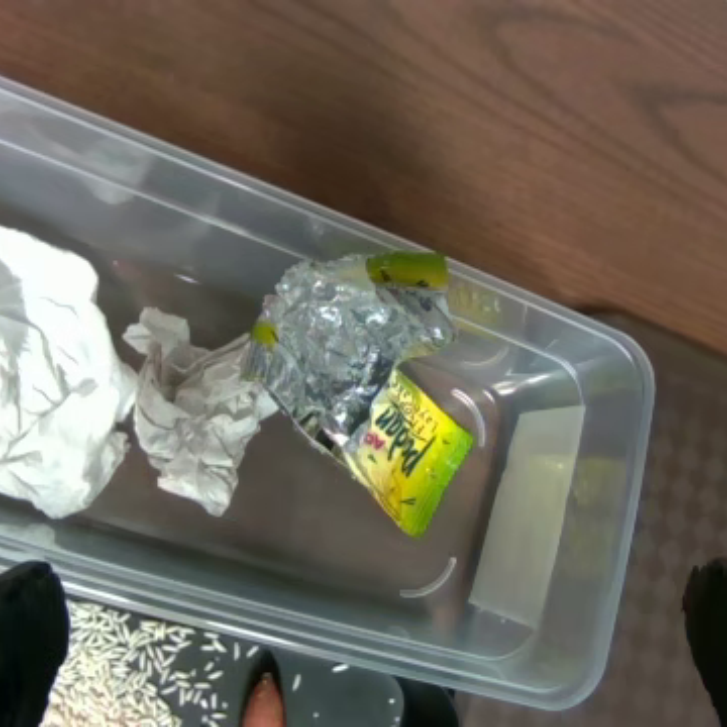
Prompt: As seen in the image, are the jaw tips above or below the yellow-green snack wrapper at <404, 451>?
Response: Below

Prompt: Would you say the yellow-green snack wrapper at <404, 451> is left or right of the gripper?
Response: Right

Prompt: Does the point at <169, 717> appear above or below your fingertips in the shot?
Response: Below

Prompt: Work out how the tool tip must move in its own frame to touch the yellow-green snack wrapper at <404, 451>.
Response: Right: 1.5 cm / down: 9.3 cm / forward: 17.7 cm

